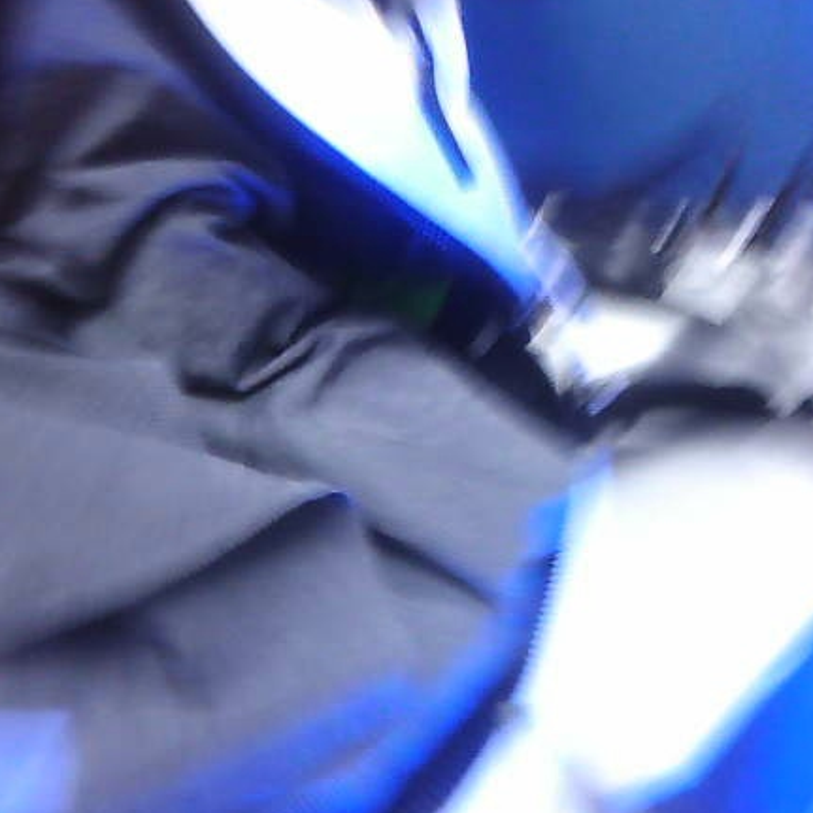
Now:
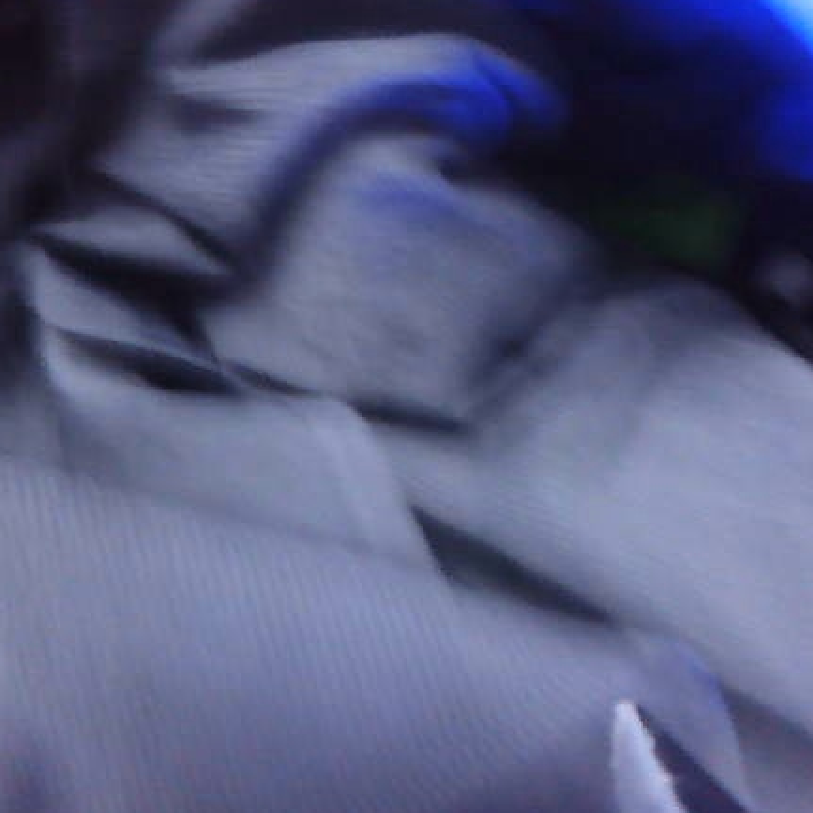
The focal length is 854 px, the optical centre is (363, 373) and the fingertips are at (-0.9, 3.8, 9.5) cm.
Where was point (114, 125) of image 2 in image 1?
[21, 205]
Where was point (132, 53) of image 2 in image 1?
[36, 162]
